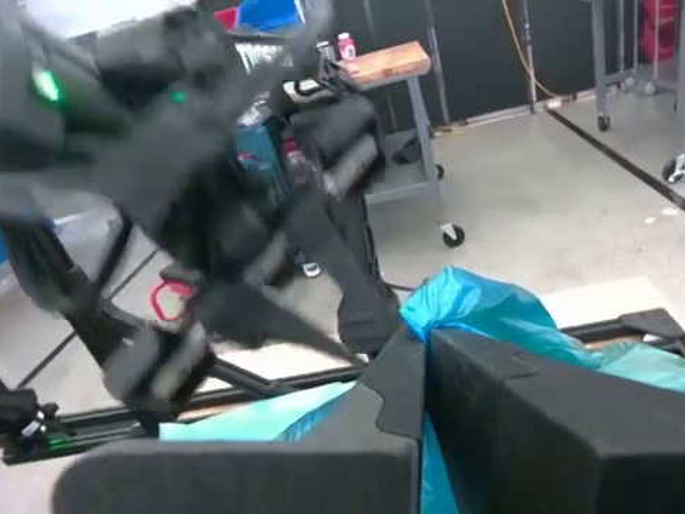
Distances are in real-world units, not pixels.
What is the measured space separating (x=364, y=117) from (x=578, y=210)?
8.598 feet

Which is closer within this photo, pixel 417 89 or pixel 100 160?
pixel 100 160

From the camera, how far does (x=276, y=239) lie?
23.0 cm

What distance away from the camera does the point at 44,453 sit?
765 millimetres

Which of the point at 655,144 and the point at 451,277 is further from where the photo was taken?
the point at 655,144

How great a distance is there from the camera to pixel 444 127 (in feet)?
14.795

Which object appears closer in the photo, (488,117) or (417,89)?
(417,89)

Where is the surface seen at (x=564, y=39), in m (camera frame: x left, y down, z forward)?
(-1.987, -1.950, 3.981)

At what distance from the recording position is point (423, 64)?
83.26 inches

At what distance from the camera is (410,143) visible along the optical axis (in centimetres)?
295.7

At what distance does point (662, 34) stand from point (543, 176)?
1.746m

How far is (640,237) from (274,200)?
2.380 meters

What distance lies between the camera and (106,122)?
7.54 inches

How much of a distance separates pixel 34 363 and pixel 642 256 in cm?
326.8

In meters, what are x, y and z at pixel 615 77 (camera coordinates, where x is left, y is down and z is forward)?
(-2.261, -1.483, 3.646)

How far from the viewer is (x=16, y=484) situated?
1.900m

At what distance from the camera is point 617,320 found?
0.616 metres
